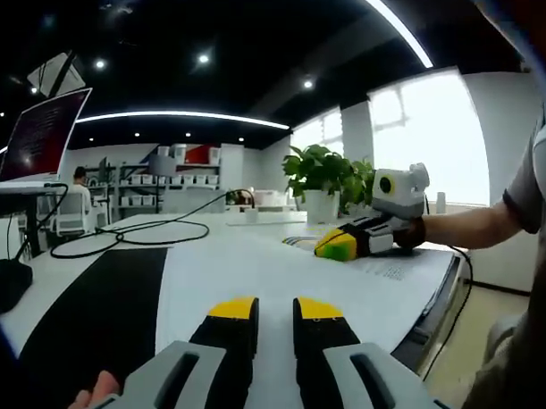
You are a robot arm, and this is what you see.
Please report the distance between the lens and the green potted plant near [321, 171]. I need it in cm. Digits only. 69
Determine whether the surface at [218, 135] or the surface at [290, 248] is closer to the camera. surface at [290, 248]
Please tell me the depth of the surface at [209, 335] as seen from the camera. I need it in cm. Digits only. 6
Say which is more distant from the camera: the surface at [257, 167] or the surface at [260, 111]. surface at [257, 167]
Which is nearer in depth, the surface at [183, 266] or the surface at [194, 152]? surface at [183, 266]
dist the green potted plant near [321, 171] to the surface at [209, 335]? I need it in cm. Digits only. 69
